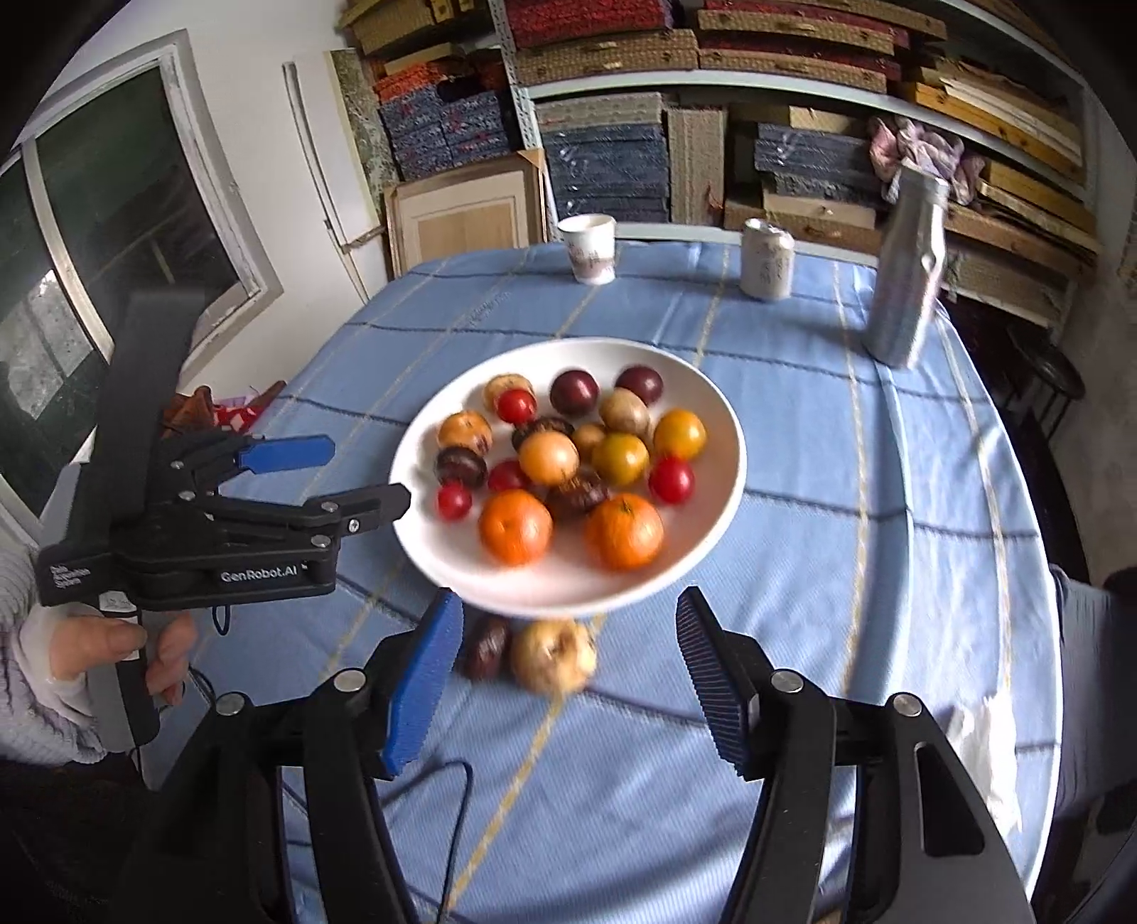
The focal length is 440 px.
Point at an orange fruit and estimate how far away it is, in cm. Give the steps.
Pixel: (625, 527)
Edge pixels: (602, 503), (649, 562)
Span in pixels = sqrt((649 - 602)^2 + (562 - 503)^2) = 75 px
Real span ≈ 4.3 cm
Distance from the camera = focal length * real span / span in pixels = 440 * 4.3 / 75 = 25.2 cm
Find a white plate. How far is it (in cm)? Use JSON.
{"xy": [566, 582], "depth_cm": 26.4}
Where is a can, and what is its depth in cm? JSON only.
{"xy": [767, 248], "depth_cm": 40.2}
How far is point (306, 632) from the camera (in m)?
0.278
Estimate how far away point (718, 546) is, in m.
0.274
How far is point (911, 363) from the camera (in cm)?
34.4
